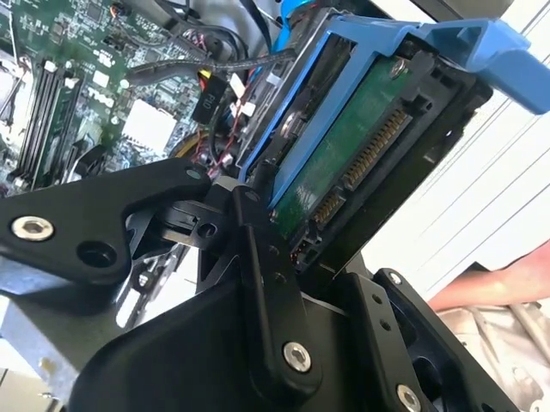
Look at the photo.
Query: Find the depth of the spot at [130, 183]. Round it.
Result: 9 centimetres
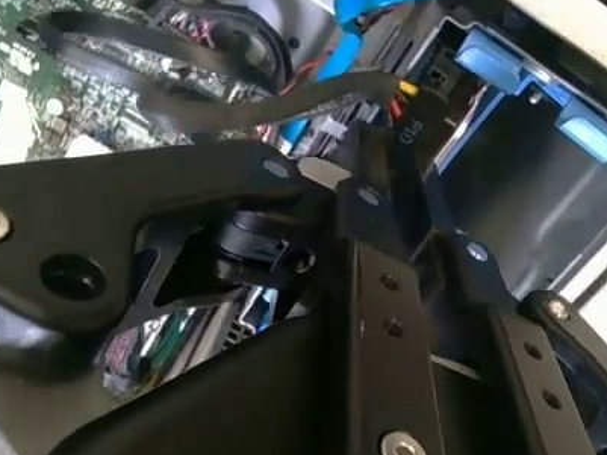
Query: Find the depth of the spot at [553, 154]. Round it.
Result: 21 centimetres
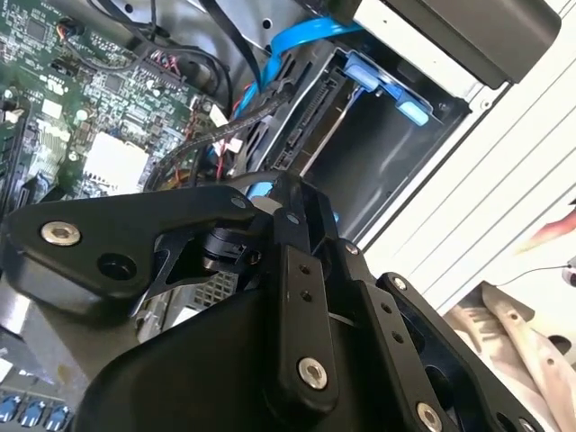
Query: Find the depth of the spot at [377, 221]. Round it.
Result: 20 centimetres
